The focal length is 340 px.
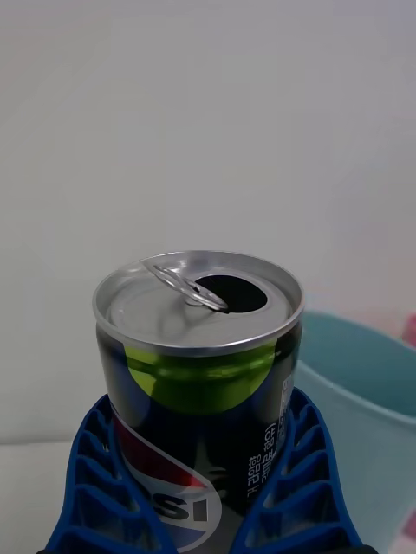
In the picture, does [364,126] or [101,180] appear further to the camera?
[364,126]

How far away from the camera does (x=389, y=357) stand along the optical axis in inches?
13.24

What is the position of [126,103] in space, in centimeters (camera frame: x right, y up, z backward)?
(-7.0, 15.3, -29.4)

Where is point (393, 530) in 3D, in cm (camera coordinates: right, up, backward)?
(13.5, -18.2, -24.5)

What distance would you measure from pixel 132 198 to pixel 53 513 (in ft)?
0.994

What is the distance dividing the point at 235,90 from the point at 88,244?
0.201 metres

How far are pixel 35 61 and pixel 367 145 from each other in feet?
1.115

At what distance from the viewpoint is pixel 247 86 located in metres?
0.322

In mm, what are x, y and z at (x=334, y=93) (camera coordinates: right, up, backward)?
(133, 193, -352)

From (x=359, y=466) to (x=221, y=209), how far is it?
0.251 m

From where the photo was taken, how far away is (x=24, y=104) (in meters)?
0.272

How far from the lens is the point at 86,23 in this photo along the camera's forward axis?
26.8cm

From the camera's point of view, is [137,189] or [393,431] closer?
[393,431]

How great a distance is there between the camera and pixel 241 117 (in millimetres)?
329

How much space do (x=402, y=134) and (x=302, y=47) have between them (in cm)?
15.9

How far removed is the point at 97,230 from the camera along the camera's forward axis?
322 millimetres

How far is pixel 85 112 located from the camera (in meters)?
0.287

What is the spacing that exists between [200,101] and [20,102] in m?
0.152

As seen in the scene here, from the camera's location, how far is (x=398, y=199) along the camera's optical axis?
0.422 meters

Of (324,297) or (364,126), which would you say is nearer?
(364,126)

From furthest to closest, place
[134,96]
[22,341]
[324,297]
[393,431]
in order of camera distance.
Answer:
1. [324,297]
2. [22,341]
3. [134,96]
4. [393,431]

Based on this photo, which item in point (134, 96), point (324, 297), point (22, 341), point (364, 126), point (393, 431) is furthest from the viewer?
point (324, 297)

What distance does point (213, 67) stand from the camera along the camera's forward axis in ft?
1.009
